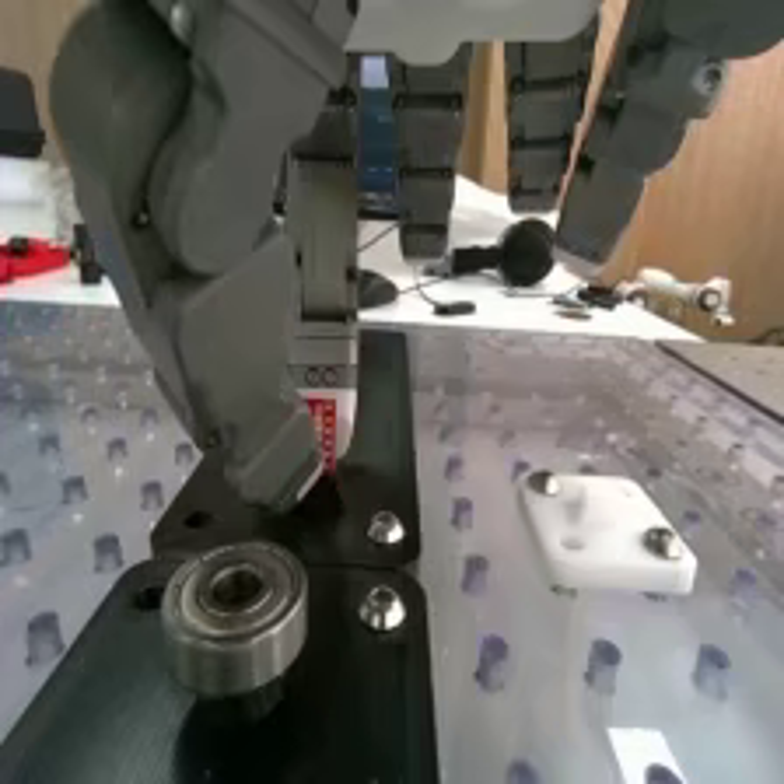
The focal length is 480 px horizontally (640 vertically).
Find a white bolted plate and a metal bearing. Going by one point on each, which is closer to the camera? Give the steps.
White bolted plate: pixel (603, 530), depth ≈ 13.5 cm
Metal bearing: pixel (232, 614), depth ≈ 7.7 cm
Compare the depths: 7.7 < 13.5
Closer: metal bearing
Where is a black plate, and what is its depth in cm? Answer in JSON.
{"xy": [376, 701], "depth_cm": 8.5}
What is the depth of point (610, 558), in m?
0.125
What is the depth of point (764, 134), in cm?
253.0
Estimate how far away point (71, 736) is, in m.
0.076
